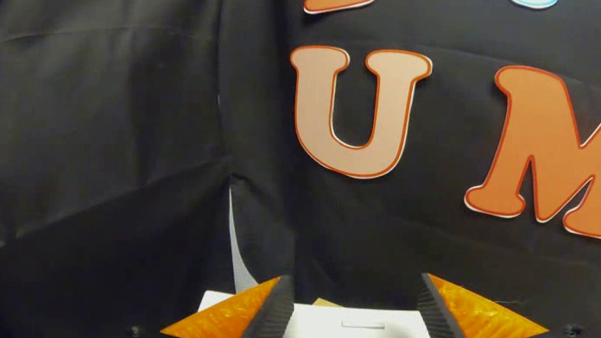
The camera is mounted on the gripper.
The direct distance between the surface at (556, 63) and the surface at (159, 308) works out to 119.6cm.
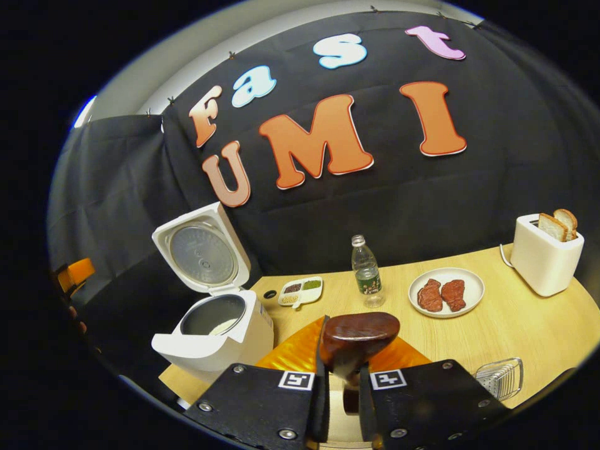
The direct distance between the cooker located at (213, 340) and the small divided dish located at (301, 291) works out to 45.2cm.
